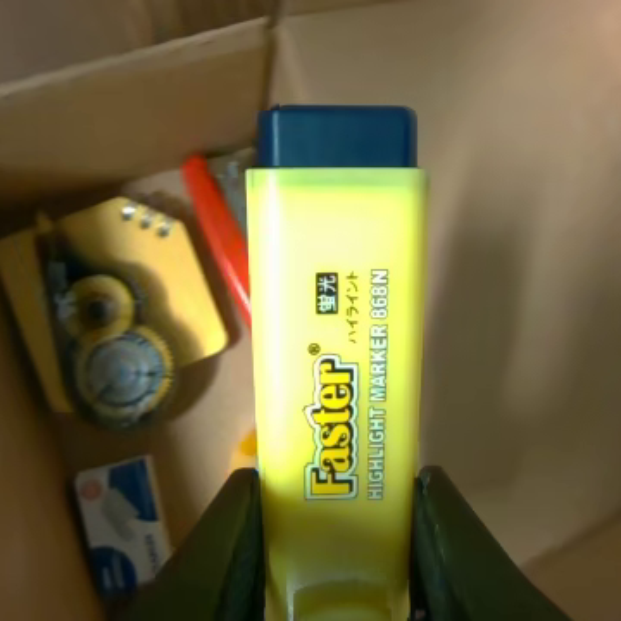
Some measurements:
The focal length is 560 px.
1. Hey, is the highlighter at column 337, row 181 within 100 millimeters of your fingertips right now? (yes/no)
yes
